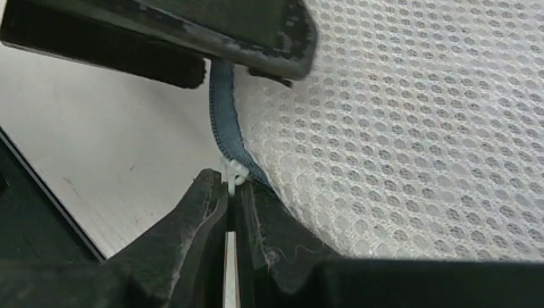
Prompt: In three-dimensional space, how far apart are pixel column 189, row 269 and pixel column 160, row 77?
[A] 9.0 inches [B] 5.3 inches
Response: B

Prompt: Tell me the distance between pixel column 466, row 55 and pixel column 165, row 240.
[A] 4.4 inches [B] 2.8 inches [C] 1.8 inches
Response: A

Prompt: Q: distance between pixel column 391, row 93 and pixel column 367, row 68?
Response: 0.4 inches

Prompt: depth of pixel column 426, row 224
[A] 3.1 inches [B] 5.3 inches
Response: B

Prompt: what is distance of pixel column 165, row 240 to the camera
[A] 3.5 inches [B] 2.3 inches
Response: A

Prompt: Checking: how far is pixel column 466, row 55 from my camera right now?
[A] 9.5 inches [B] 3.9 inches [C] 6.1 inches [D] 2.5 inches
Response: C

